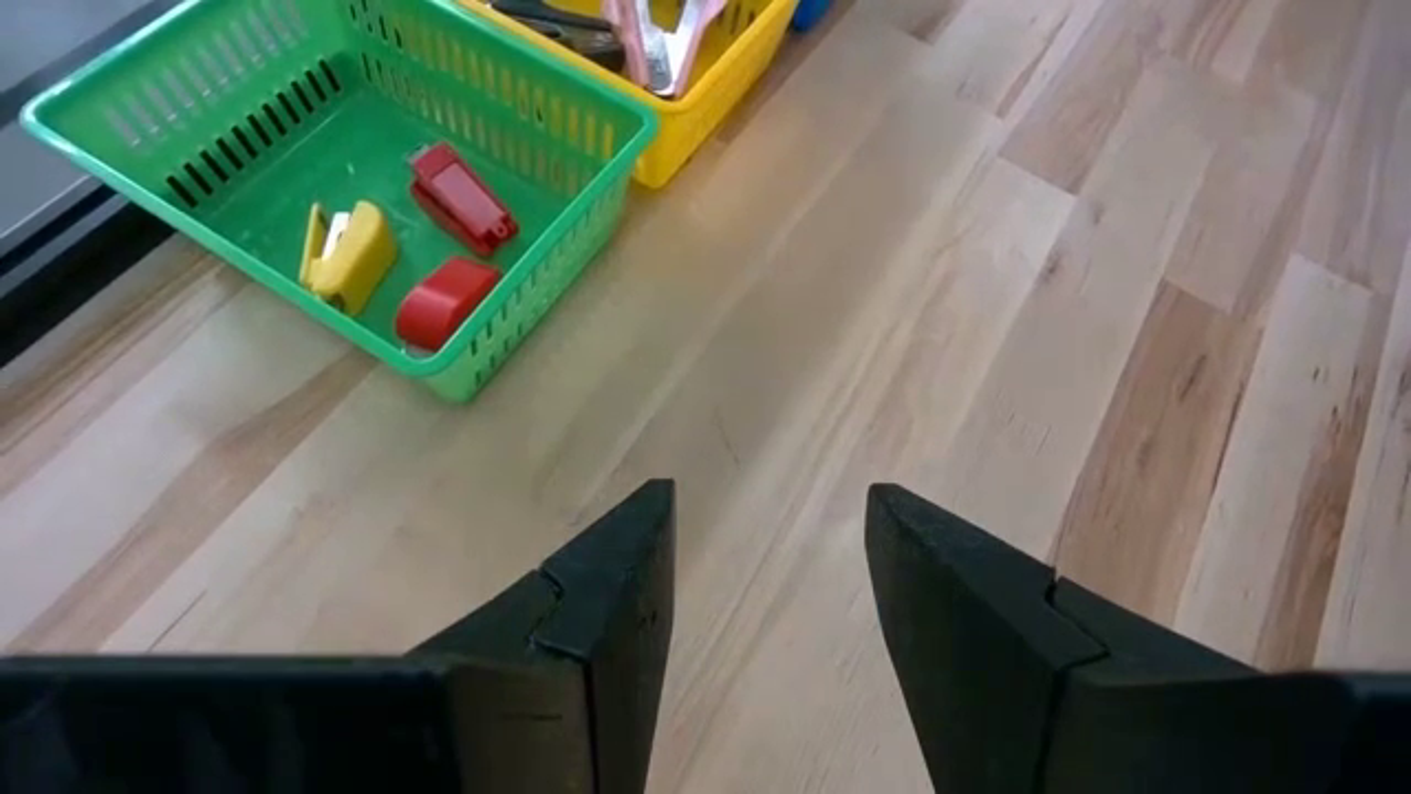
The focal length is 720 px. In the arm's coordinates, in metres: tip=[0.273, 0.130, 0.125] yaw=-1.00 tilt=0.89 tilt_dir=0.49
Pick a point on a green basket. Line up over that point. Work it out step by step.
Green basket: pixel (256, 111)
Spot straight below the gripper: (708, 674)
Gap right in the image ≈ -0.169 m
Gap up in the image ≈ 0.183 m
Image right, in the arm's axes = (cos(yaw), sin(yaw)) = (cos(-1.00), sin(-1.00)) = (0.540, -0.841)
Image up, in the arm's axes = (-sin(yaw), cos(yaw)) = (0.841, 0.540)
Move = gap right * image right + gap up * image up = -0.169 * (0.540, -0.841) + 0.183 * (0.841, 0.540) = (0.063, 0.241) m
New position = tip + move = (0.273, 0.130) + (0.063, 0.241) = (0.336, 0.371) m
Distance to move = sqrt(0.063^2 + 0.241^2) = 0.249 m
Lined up before the move (within 0.02 m)? 0.249 >= 0.02, so no
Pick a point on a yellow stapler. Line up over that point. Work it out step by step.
Yellow stapler: pixel (349, 245)
Spot straight below the gripper: (708, 674)
Gap right in the image ≈ -0.124 m
Gap up in the image ≈ 0.127 m
Image right, in the arm's axes = (cos(yaw), sin(yaw)) = (cos(-1.00), sin(-1.00)) = (0.540, -0.841)
Image up, in the arm's axes = (-sin(yaw), cos(yaw)) = (0.841, 0.540)
Move = gap right * image right + gap up * image up = -0.124 * (0.540, -0.841) + 0.127 * (0.841, 0.540) = (0.040, 0.173) m
New position = tip + move = (0.273, 0.130) + (0.040, 0.173) = (0.313, 0.303) m
Distance to move = sqrt(0.040^2 + 0.173^2) = 0.178 m
Lined up before the move (within 0.02 m)? 0.178 >= 0.02, so no
